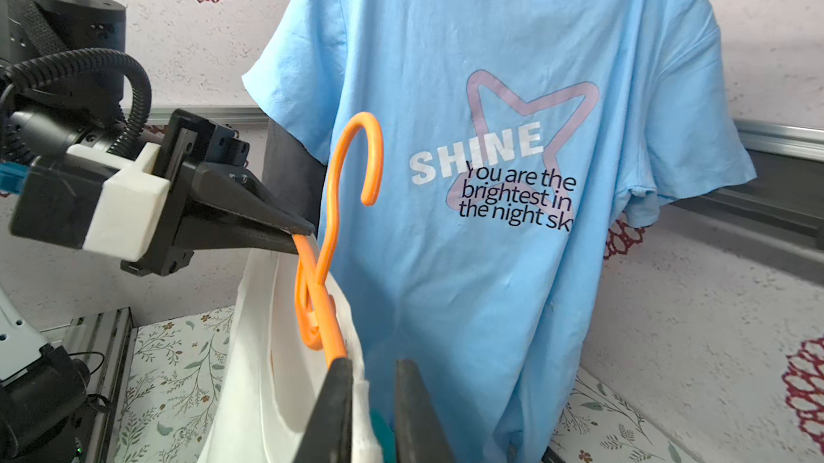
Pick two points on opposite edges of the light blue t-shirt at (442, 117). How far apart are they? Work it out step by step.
Real size ≈ 38.8 cm
Edges: (289, 4), (605, 239)
Apparent size = √((605 − 289)² + (239 − 4)²) = 394 px
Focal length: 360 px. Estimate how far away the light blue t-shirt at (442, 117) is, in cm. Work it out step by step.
Distance from the camera = focal length × real size / apparent size = 360 × 38.8 / 394 = 35.5 cm
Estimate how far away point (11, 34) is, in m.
0.207
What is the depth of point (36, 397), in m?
0.368
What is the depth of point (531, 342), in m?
0.406
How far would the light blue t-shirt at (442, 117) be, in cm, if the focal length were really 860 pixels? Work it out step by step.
Distance from the camera = focal length × real size / apparent size = 860 × 38.8 / 394 = 84.7 cm
